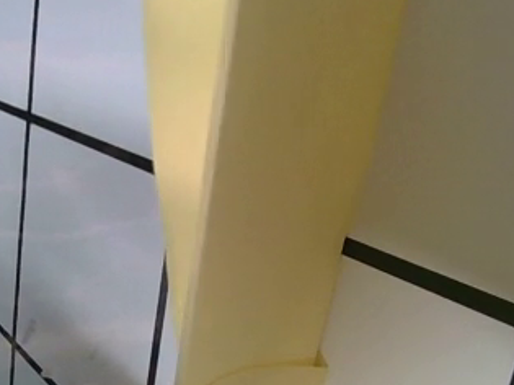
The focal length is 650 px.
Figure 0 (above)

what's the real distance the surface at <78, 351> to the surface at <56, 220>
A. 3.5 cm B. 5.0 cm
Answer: B. 5.0 cm
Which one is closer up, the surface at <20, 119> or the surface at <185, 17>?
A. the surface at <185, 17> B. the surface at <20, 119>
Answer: A. the surface at <185, 17>
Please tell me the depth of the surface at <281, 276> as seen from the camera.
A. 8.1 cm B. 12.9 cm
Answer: B. 12.9 cm
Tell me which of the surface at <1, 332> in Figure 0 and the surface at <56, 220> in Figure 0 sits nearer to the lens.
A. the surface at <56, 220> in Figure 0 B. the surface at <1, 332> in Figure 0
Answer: A. the surface at <56, 220> in Figure 0
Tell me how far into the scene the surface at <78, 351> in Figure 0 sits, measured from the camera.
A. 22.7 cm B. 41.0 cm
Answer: A. 22.7 cm
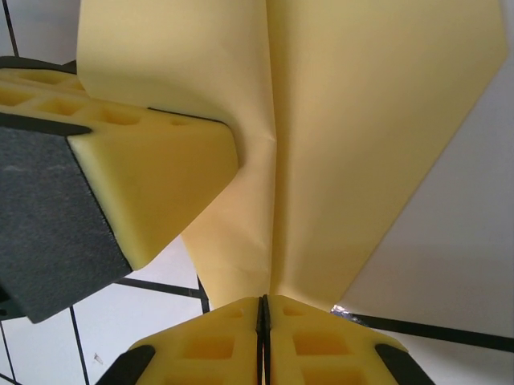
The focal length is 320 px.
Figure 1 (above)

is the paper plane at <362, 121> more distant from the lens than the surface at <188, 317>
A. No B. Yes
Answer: A. No
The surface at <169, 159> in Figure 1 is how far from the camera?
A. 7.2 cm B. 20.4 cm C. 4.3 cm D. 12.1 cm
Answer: A. 7.2 cm
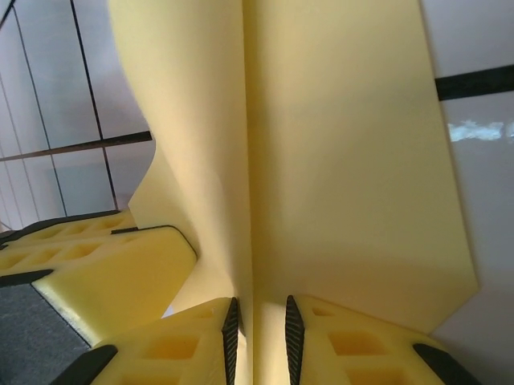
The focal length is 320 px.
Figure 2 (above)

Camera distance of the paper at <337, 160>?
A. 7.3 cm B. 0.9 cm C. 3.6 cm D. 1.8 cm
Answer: A. 7.3 cm
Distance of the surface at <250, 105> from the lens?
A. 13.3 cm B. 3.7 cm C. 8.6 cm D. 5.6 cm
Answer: C. 8.6 cm
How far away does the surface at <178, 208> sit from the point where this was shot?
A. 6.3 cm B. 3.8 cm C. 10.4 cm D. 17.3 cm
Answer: C. 10.4 cm
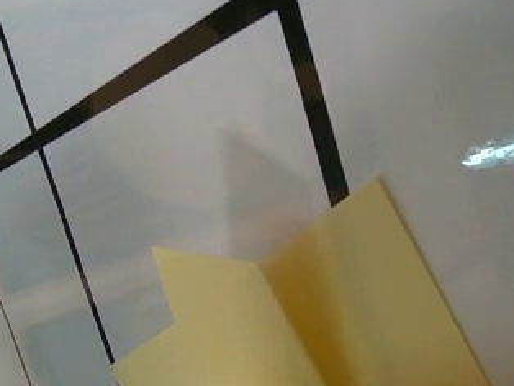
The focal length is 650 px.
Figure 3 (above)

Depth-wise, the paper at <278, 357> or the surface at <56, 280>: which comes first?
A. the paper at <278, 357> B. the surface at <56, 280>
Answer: A. the paper at <278, 357>
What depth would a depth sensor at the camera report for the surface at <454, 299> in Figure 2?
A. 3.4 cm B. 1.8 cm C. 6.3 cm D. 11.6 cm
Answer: C. 6.3 cm
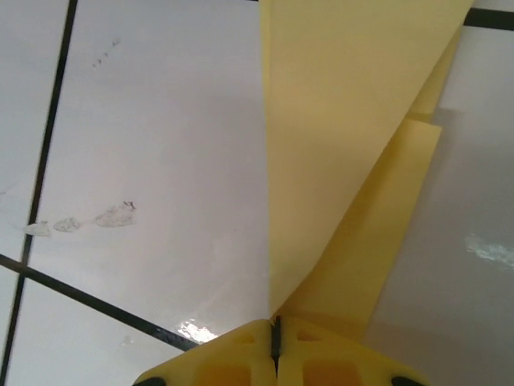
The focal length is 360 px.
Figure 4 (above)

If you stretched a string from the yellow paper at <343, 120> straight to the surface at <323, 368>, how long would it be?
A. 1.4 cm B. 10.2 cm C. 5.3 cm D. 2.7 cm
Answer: C. 5.3 cm
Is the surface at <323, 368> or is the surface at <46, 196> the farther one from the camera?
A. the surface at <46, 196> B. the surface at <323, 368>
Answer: A. the surface at <46, 196>
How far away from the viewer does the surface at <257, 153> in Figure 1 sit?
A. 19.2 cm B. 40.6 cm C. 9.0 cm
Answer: C. 9.0 cm
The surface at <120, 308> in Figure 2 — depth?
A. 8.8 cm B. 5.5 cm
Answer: A. 8.8 cm
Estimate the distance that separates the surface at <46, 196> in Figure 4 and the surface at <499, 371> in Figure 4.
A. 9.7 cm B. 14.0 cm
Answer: B. 14.0 cm
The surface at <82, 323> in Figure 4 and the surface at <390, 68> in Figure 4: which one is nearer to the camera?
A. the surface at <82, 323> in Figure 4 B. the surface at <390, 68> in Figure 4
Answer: B. the surface at <390, 68> in Figure 4
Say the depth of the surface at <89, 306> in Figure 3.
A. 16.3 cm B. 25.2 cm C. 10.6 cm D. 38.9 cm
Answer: A. 16.3 cm
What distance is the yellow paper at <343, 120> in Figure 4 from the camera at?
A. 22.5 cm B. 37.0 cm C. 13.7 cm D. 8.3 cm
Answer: D. 8.3 cm
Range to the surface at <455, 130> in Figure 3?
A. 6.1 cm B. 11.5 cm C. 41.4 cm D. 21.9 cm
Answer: A. 6.1 cm
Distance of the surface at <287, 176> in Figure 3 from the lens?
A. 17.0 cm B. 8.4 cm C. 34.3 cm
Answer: B. 8.4 cm
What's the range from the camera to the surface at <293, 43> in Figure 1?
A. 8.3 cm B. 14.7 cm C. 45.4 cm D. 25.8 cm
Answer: A. 8.3 cm
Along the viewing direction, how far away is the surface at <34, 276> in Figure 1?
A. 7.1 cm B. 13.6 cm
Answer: A. 7.1 cm
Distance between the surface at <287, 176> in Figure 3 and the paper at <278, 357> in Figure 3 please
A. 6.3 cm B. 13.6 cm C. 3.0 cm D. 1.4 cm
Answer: C. 3.0 cm
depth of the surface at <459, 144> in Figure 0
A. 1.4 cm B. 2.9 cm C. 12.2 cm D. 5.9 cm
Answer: C. 12.2 cm
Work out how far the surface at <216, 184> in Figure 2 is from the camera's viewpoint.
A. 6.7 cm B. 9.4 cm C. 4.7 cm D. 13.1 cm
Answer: B. 9.4 cm
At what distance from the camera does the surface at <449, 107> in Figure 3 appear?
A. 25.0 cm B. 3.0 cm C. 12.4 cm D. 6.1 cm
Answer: D. 6.1 cm
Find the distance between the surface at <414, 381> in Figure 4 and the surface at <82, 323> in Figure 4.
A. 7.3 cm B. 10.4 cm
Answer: B. 10.4 cm
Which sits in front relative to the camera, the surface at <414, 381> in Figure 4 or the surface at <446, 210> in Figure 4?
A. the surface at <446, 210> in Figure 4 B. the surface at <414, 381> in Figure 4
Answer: B. the surface at <414, 381> in Figure 4
